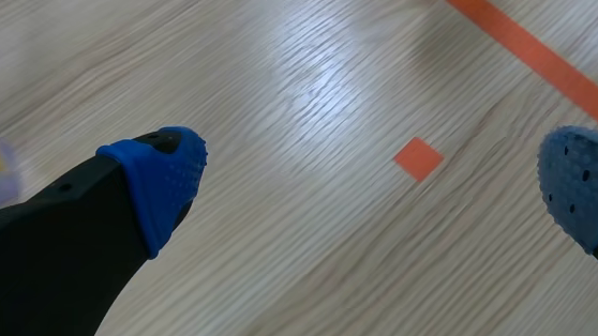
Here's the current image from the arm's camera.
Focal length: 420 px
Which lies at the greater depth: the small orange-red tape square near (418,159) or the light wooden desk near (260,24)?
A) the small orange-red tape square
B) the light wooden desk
B
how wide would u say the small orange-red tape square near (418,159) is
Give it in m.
0.020 metres
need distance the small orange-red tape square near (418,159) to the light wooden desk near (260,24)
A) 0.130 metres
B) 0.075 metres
A
